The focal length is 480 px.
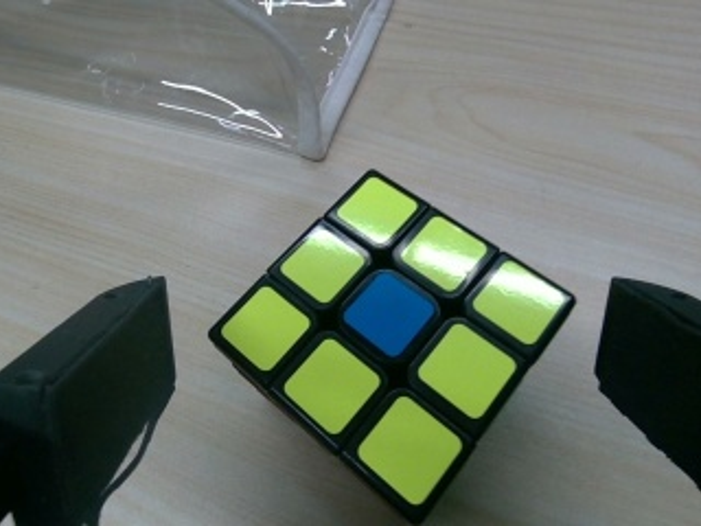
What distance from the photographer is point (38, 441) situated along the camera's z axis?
0.055 meters

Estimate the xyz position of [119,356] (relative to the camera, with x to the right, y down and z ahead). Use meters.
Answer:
(-0.034, 0.014, 0.069)

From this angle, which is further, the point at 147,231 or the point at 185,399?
the point at 147,231

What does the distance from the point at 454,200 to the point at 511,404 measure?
7.6 centimetres

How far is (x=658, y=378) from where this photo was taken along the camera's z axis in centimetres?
7.8

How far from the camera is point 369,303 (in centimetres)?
10.1

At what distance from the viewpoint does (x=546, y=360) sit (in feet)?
0.492

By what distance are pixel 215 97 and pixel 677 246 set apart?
7.65 inches

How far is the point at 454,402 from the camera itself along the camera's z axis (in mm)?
92

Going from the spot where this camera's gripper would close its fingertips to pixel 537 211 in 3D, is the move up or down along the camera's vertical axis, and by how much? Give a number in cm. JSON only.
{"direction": "up", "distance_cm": 2.5}

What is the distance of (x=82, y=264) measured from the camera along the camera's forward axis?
7.01 inches

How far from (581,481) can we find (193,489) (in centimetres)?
11.1

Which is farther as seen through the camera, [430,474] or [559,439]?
[559,439]

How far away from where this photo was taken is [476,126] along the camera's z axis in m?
0.197

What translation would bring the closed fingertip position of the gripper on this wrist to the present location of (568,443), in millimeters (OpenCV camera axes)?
(56, 46, 26)

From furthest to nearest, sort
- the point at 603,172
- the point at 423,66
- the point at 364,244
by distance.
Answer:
1. the point at 423,66
2. the point at 603,172
3. the point at 364,244

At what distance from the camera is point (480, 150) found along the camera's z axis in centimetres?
19.1

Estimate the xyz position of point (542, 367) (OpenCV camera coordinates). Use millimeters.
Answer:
(60, 32, 149)

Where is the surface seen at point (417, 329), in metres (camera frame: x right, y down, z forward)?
(0.014, 0.014, 0.098)

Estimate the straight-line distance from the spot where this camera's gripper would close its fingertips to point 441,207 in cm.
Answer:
7.7

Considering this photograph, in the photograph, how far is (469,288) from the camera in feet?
0.334

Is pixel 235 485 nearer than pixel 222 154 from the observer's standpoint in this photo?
Yes

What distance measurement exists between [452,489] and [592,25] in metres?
0.211

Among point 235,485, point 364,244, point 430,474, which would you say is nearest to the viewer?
point 430,474

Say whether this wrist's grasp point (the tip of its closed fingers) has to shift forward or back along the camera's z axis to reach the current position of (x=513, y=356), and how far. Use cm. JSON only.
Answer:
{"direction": "back", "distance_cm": 1.8}

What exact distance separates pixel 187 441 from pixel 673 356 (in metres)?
0.129

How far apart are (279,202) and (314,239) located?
0.080 m
